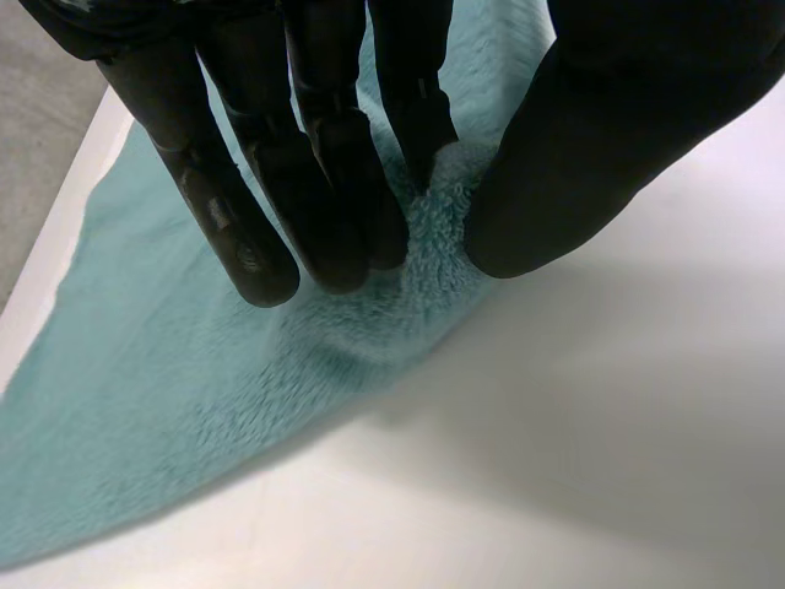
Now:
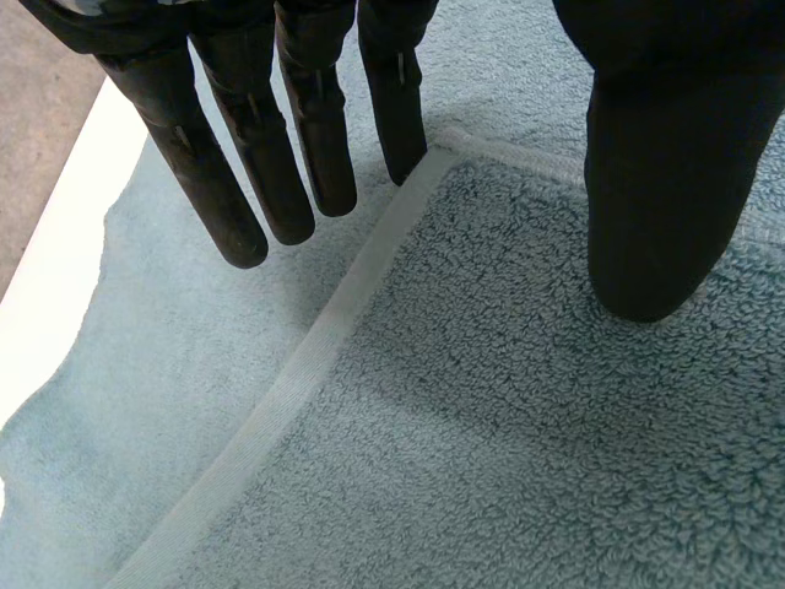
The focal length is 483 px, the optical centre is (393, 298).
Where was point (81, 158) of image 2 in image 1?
[61, 208]
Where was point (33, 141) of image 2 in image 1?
[19, 198]
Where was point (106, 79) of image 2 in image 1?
[82, 142]
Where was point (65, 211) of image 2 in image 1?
[47, 252]
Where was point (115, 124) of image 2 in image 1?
[90, 174]
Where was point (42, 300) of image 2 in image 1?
[27, 326]
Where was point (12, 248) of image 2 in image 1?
[0, 291]
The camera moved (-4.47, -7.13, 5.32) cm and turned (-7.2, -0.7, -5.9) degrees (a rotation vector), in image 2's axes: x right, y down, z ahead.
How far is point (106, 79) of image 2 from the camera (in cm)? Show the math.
In image 1: (82, 142)
Lens distortion: small
With the camera's turn undone = (82, 142) rotated by (7.2, 0.7, 5.9) degrees = (95, 40)
Disparity in y = 40 - 79 = -39 px
Pixels from centre = 40 - 298 = -258 px
Depth = (focal length * move down - pixels from centre * move ahead) / disparity = (483 * (-7.13) - (-258) * 5.32) / (-39) = (-3443.79 - (-1372.56)) / (-39) = -2071.23 / (-39) = 53.1 cm
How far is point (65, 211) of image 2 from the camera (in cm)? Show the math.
In image 1: (47, 252)
Lens distortion: small
With the camera's turn undone = (47, 252) rotated by (7.2, 0.7, 5.9) degrees = (57, 154)
Disparity in y = 154 - 211 = -57 px
Pixels from centre = 154 - 298 = -144 px
Depth = (focal length * move down - pixels from centre * move ahead) / disparity = (483 * (-7.13) - (-144) * 5.32) / (-57) = (-3443.79 - (-766.08)) / (-57) = -2677.71 / (-57) = 47.0 cm
